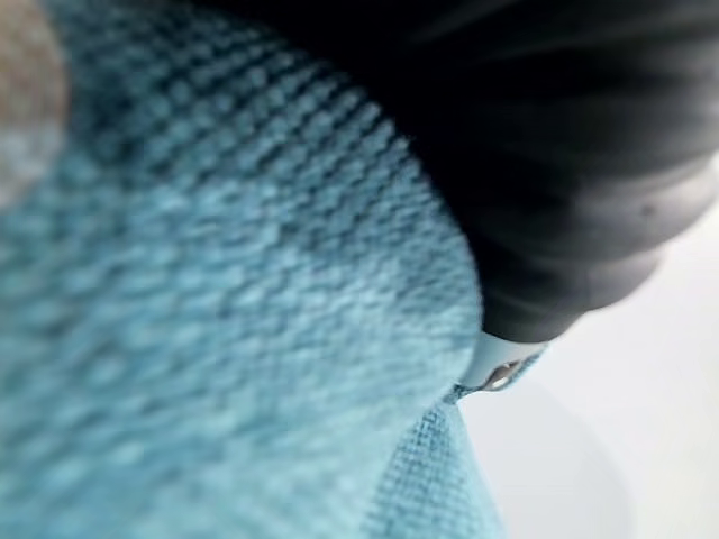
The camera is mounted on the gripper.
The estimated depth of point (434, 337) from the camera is 6.5 centimetres.
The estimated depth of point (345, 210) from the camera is 5.6 centimetres.
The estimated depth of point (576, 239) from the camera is 6.3 centimetres.
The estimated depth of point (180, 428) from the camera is 4.2 centimetres.
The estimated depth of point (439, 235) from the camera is 6.5 centimetres.
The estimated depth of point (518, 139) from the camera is 5.4 centimetres.
